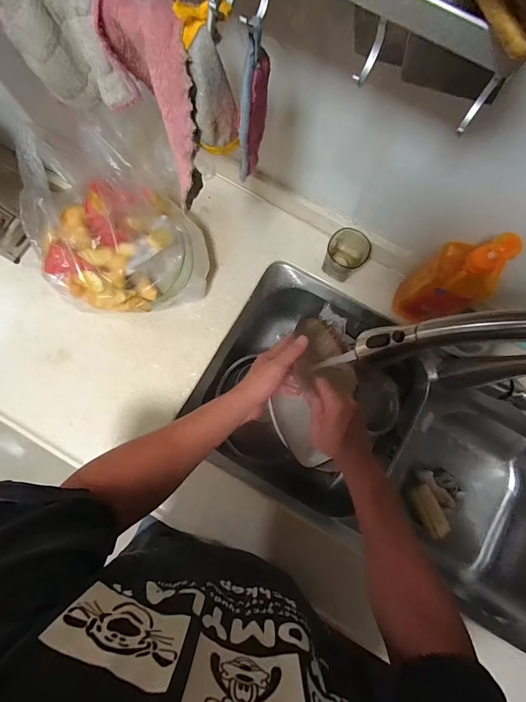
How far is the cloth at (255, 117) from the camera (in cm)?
32.1
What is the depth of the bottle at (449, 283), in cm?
53.1
